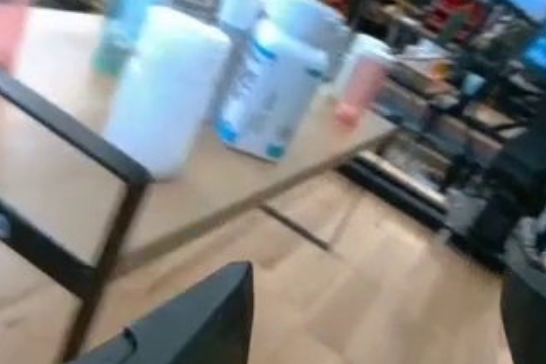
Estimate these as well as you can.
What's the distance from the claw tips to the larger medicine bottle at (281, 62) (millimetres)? 185 millimetres
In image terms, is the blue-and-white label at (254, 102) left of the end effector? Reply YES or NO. YES
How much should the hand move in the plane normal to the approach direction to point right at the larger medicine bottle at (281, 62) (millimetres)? 39 millimetres to the left, 25 millimetres up
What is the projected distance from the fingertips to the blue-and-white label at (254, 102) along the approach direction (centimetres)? 18.0 centimetres
